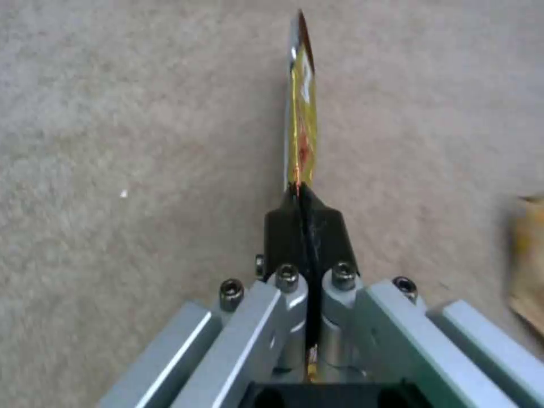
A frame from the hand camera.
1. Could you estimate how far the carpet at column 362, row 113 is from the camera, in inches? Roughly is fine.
11
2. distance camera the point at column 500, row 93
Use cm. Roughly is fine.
34
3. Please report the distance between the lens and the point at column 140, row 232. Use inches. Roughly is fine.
7
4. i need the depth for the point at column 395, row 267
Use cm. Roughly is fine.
22
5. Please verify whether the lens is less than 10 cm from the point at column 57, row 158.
No
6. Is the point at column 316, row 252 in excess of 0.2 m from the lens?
No
